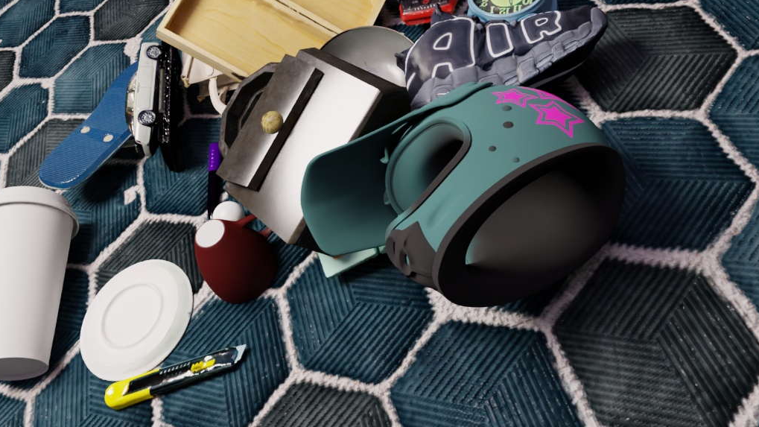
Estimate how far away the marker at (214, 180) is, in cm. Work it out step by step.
Opposite edges: (213, 142), (210, 217)
Actual size parallel to the image plane ≈ 10.1 cm
Size in the image = sqrt((213 - 210)^2 + (217 - 142)^2) = 75 px
Focal length ≈ 680 px
Distance = focal length * actual size / size in the image = 680 * 10.1 / 75 = 91.6 cm
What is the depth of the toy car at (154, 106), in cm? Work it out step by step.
Opposite edges: (167, 44), (167, 166)
Actual size parallel to the image plane ≈ 17.4 cm
Size in the image = 166 - 44 = 122 px
Distance = focal length * actual size / size in the image = 680 * 17.4 / 122 = 97.0 cm
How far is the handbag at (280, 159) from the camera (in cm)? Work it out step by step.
Opposite edges: (347, 62), (277, 237)
Actual size parallel to the image plane ≈ 20.9 cm
Size in the image = sqrt((347 - 277)^2 + (237 - 62)^2) = 188 px
Distance = focal length * actual size / size in the image = 680 * 20.9 / 188 = 75.6 cm
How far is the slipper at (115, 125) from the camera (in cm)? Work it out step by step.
Opposite edges: (39, 167), (183, 167)
Actual size parallel to the image plane ≈ 21.6 cm
Size in the image = 183 - 39 = 144 px
Distance = focal length * actual size / size in the image = 680 * 21.6 / 144 = 102.0 cm
